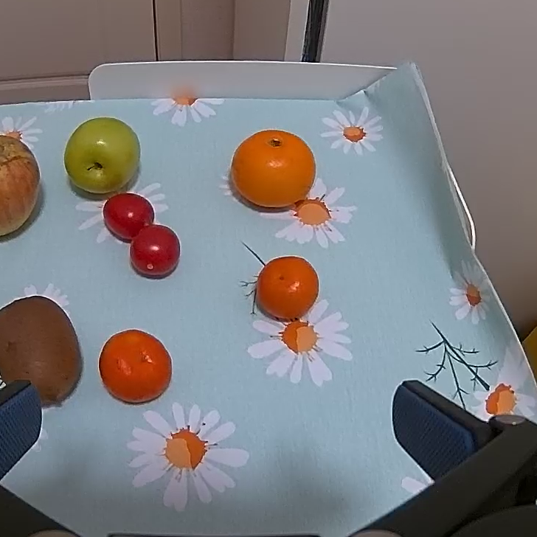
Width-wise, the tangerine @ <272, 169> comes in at 2.3 inches.
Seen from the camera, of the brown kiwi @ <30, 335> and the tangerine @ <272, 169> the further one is the tangerine.
